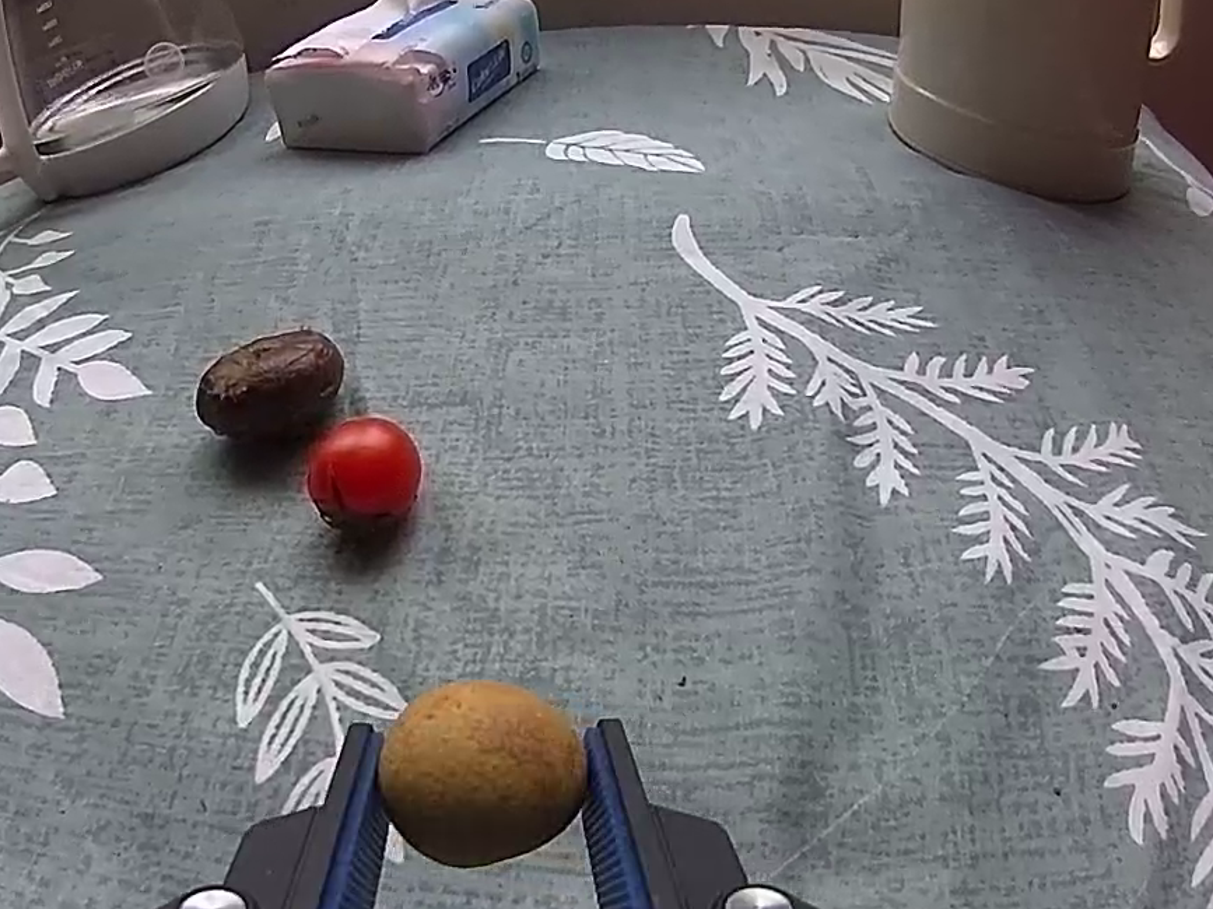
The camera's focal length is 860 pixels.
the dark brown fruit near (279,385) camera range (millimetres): 222
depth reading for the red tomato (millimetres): 196
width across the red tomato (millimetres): 27
